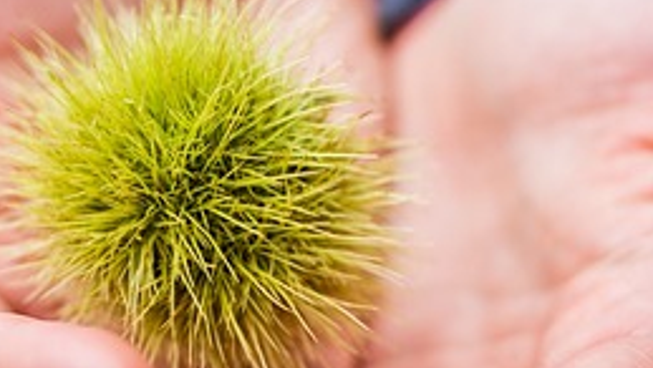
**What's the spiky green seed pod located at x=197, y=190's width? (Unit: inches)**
~2.4 inches

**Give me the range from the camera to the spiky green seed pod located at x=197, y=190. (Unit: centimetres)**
~36.0 centimetres

